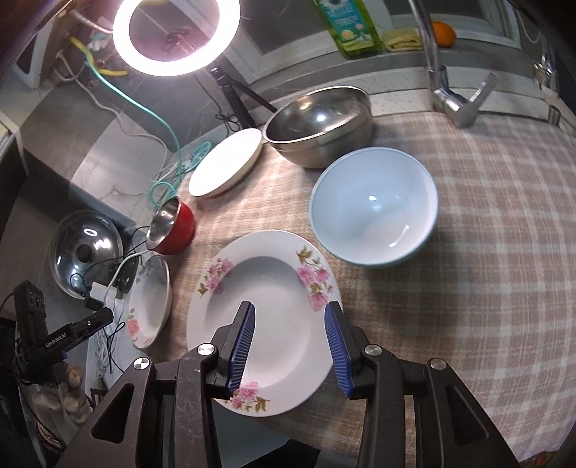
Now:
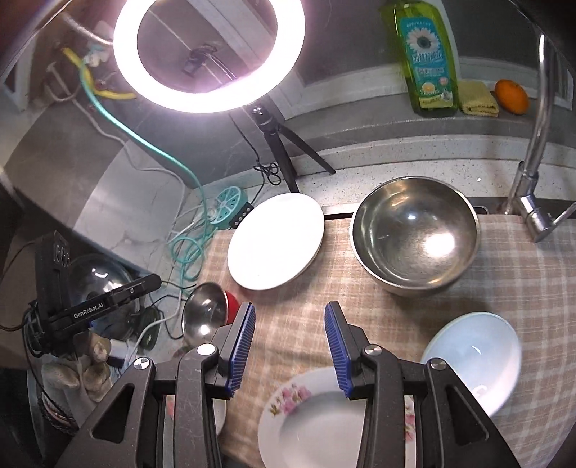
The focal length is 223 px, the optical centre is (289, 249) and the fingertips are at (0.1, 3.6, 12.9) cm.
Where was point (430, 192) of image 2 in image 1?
[335, 95]
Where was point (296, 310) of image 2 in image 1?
[234, 206]
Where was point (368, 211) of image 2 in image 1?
[283, 115]
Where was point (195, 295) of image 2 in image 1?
[161, 211]
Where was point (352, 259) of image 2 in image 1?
[281, 161]
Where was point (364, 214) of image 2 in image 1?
[280, 117]
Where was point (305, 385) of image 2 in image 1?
[228, 257]
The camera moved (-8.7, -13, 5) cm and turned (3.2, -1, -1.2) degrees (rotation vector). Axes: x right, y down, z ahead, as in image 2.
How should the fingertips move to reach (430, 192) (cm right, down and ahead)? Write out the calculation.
In image 1: (335, 95)
Lens distortion: too large to triangulate
Depth by eye ≈ 21.0 cm
Right of the camera ≈ 16.1 cm
Down from the camera ≈ -6.6 cm
From the fingertips = (right, down, depth) − fingertips = (16.1, -6.6, 21.0) − (0.1, 3.6, 12.9) = (16.0, -10.2, 8.1) cm
Would closing now pinch that exact spot? no
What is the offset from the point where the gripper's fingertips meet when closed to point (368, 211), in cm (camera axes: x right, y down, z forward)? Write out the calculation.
In image 1: (283, 115)
Lens distortion: too large to triangulate
Depth by eye ≈ 23.6 cm
Right of the camera ≈ 8.9 cm
Down from the camera ≈ -4.3 cm
From the fingertips = (right, down, depth) − fingertips = (8.9, -4.3, 23.6) − (0.1, 3.6, 12.9) = (8.8, -7.9, 10.7) cm
Would closing now pinch that exact spot? no
